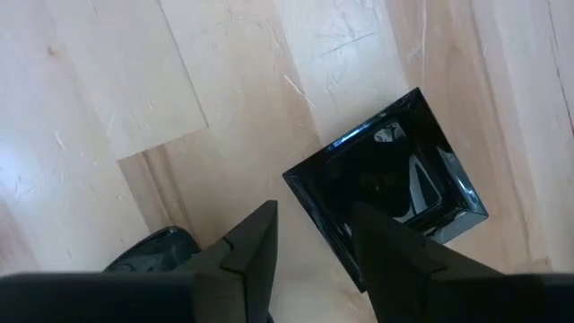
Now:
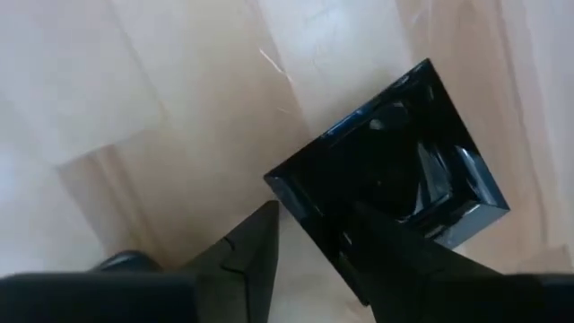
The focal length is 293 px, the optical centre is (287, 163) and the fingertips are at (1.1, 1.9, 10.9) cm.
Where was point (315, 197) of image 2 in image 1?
[324, 195]
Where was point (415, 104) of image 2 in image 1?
[407, 123]
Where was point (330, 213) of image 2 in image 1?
[336, 210]
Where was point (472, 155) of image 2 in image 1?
[455, 167]
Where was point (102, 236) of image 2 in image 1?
[147, 217]
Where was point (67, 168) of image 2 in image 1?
[126, 161]
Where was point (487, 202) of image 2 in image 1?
[471, 209]
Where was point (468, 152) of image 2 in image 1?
[452, 165]
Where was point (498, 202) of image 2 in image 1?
[479, 209]
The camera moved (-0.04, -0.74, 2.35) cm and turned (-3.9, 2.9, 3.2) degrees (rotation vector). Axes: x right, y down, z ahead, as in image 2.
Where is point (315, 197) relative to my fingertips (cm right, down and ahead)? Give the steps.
Same point in image 1: (324, 195)
Lens distortion: small
Without the rotation = (324, 195) rotated by (3.9, -2.9, -3.2) degrees = (310, 173)
Disparity in y = 173 - 197 = -24 px
Pixels from centre = 173 - 163 = 10 px
Depth = (focal length × move down - pixels from centre × move ahead) / disparity = (293 × (-0.74) - 10 × 2.35) / (-24) = (-216.82 - 23.5) / (-24) = -240.32 / (-24) = 10.0 cm
Right of the camera = (x - centre x) × depth / focal length = (315 - 287) × 10.0 / 293 = 1.0 cm
Down from the camera = (y - centre y) × depth / focal length = (197 - 163) × 10.0 / 293 = 1.2 cm
Offset = (right, down, depth) - fingertips = (1.0, 1.2, 10.0) - (1.1, 1.9, 10.9) = (-0.1, -0.7, -0.9) cm
Between the fingers? yes
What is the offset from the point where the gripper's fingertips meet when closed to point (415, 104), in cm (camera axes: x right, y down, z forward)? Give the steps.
Same point in image 1: (407, 123)
Lens distortion: small
Without the rotation = (407, 123) rotated by (3.9, -2.9, -3.2) degrees = (388, 97)
Disparity in x = 388 - 415 = -27 px
Pixels from centre = 388 - 287 = 101 px
Depth = (focal length × move right - pixels from centre × move ahead) / disparity = (293 × (-0.04) - 101 × 2.35) / (-27) = (-11.72 - 237.35) / (-27) = -249.07 / (-27) = 9.2 cm
Right of the camera = (x - centre x) × depth / focal length = (415 - 287) × 9.2 / 293 = 4.0 cm
Down from the camera = (y - centre y) × depth / focal length = (104 - 163) × 9.2 / 293 = -1.9 cm
Offset = (right, down, depth) - fingertips = (4.0, -1.9, 9.2) - (1.1, 1.9, 10.9) = (2.9, -3.8, -1.7) cm
Between the fingers? no
